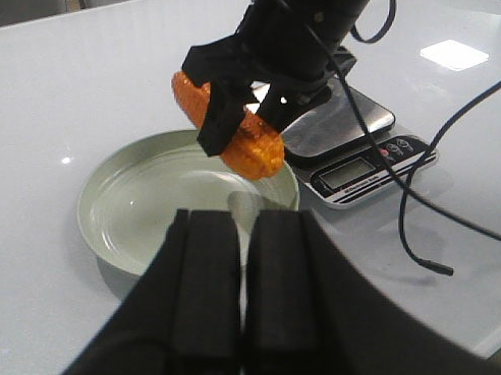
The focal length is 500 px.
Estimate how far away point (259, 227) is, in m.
0.104
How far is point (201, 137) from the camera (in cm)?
36.0
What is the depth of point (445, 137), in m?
0.570
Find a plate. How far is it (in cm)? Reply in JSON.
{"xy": [158, 176], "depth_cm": 50.0}
